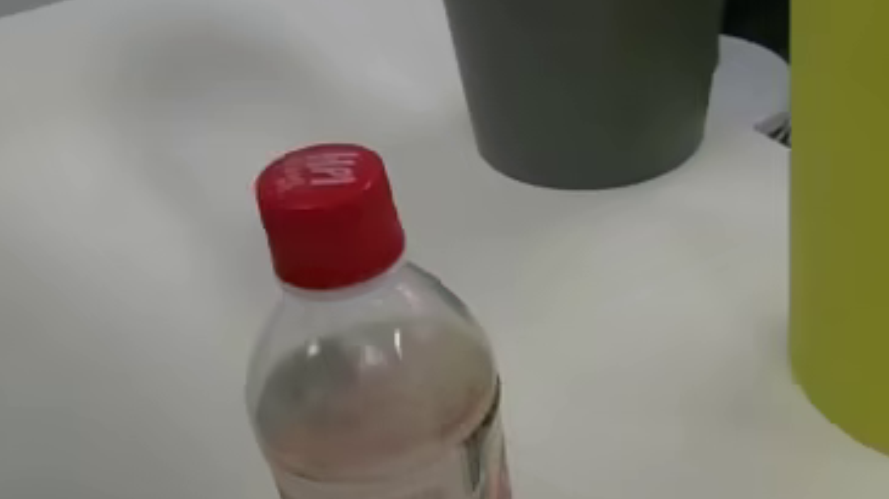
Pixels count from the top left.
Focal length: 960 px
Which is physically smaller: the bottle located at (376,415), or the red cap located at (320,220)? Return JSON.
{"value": "red cap"}
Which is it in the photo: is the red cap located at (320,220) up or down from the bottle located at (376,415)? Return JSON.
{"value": "up"}
